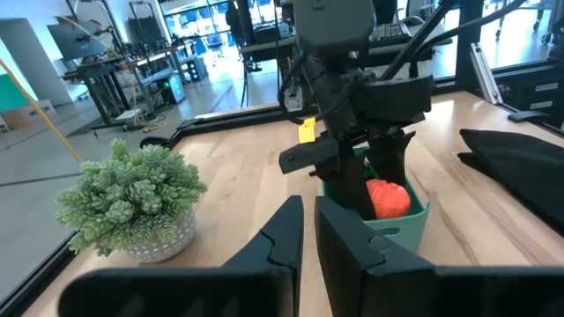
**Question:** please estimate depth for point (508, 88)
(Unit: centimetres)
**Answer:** 66.2 centimetres

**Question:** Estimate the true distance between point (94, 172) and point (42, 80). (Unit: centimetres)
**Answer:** 583.3 centimetres

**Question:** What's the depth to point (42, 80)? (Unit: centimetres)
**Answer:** 458.6 centimetres

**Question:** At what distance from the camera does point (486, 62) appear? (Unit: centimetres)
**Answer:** 60.2 centimetres

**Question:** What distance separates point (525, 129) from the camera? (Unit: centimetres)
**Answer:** 45.8 centimetres

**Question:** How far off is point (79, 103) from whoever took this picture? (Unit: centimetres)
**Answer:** 507.3 centimetres

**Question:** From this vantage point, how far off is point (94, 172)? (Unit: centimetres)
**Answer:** 29.8 centimetres

